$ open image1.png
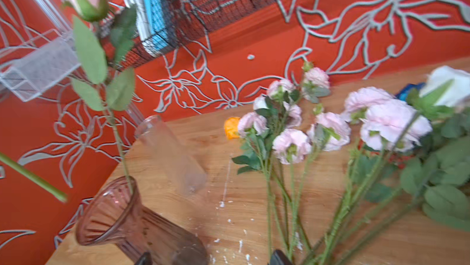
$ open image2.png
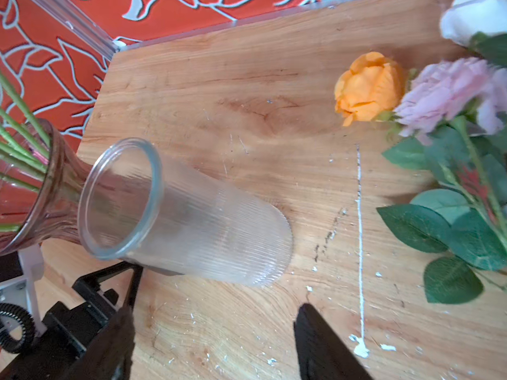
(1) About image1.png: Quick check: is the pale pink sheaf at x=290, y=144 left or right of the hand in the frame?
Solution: right
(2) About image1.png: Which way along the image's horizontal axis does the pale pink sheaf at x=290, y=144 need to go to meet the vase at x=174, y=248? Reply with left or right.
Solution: left
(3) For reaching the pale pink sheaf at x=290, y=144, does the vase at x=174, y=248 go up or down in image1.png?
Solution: up
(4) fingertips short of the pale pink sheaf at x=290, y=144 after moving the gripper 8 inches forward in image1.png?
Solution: yes
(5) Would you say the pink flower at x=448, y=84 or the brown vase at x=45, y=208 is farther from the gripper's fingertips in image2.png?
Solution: pink flower
